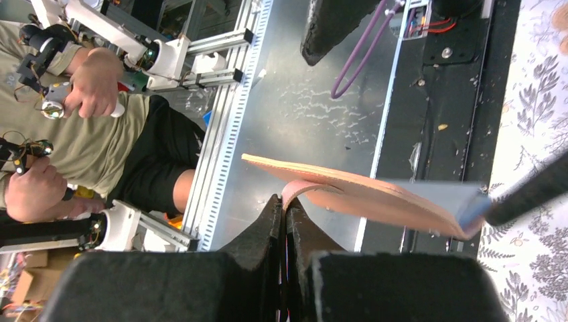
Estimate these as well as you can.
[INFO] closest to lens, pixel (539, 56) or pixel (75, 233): Pixel (539, 56).
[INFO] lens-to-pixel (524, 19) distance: 39.4 centimetres.
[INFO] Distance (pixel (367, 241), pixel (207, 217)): 39.1 centimetres.
